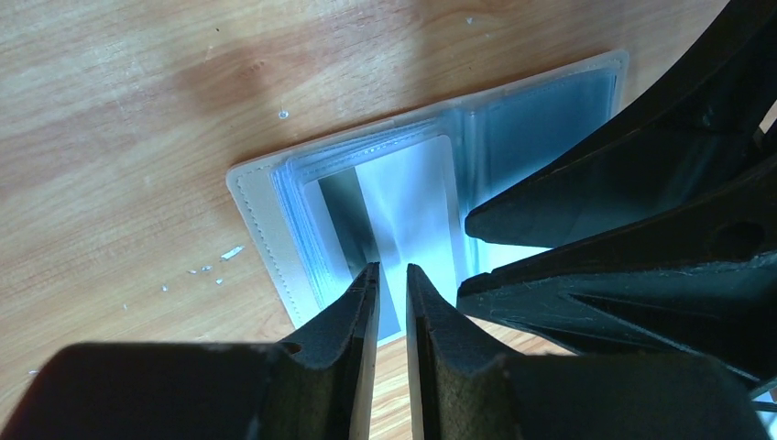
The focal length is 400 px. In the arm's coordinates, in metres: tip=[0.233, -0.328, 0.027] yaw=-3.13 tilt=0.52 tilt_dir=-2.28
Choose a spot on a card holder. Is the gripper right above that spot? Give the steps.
Card holder: pixel (360, 197)
Going straight down, the gripper lands at: (382, 254)
Offset right in the image ≈ -0.009 m
Offset up in the image ≈ 0.026 m
Image right, in the arm's axes = (cos(yaw), sin(yaw)) = (cos(-3.13), sin(-3.13)) = (-1.000, -0.012)
Image up, in the arm's axes = (-sin(yaw), cos(yaw)) = (0.012, -1.000)
Move = offset right * image right + offset up * image up = -0.009 * (-1.000, -0.012) + 0.026 * (0.012, -1.000) = (0.009, -0.026) m
Goal = tip + move = (0.233, -0.328) + (0.009, -0.026) = (0.242, -0.354) m
Length of the move = sqrt(0.009^2 + (-0.026)^2) = 0.028 m
Lined up (within 0.02 m)? 0.028 >= 0.02, so no
